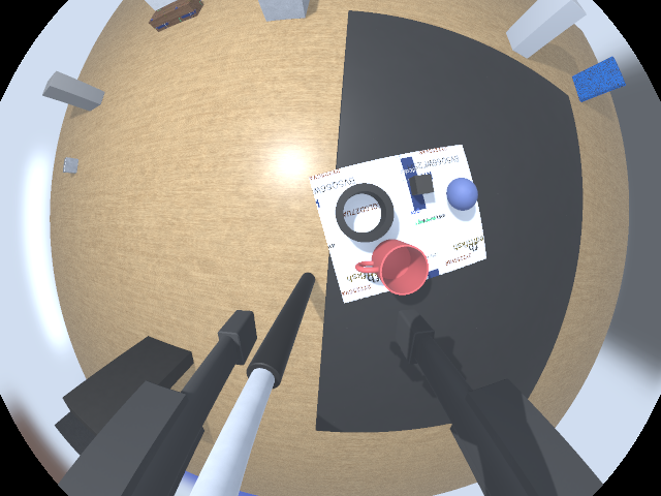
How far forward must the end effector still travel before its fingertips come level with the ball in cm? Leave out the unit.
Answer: 26.7
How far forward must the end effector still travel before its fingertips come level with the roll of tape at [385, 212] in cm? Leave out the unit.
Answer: 29.3
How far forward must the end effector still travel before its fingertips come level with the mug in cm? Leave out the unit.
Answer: 32.5
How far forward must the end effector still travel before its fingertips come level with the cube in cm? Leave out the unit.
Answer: 29.7
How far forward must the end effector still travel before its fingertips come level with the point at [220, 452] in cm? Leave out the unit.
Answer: 5.7
